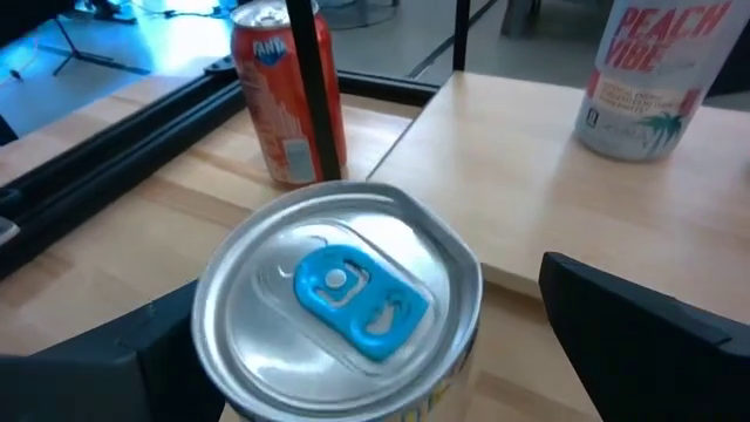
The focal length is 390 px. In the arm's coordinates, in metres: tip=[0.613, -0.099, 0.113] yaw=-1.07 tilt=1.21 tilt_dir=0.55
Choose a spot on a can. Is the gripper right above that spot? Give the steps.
Can: pixel (340, 291)
Going straight down, the gripper lands at: (412, 273)
Error right in the picture ≈ -0.014 m
Error up in the picture ≈ -0.023 m
Picture right, in the arm's axes = (cos(yaw), sin(yaw)) = (cos(-1.07), sin(-1.07)) = (0.480, -0.877)
Picture up, in the arm's axes = (-sin(yaw), cos(yaw)) = (0.877, 0.480)
Move = error right × picture right + error up × picture up = -0.014 × (0.480, -0.877) + (-0.023) × (0.877, 0.480) = (-0.027, 0.001) m
Goal = tip + move = (0.613, -0.099) + (-0.027, 0.001) = (0.586, -0.098) m
Distance to move = √((-0.027)² + 0.001²) = 0.027 m
Lined up (within 0.02 m)? 0.027 ≥ 0.02, so no
